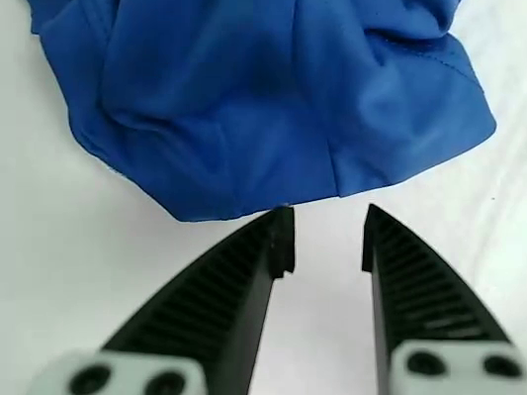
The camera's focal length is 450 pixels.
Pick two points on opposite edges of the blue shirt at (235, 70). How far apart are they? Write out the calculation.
Physical size ≈ 14.8 cm
Edges: (53, 70), (473, 70)
Apparent size = 473 - 53 = 420 px
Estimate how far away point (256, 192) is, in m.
0.188
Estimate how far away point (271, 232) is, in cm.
12.0
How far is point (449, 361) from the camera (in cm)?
7.5
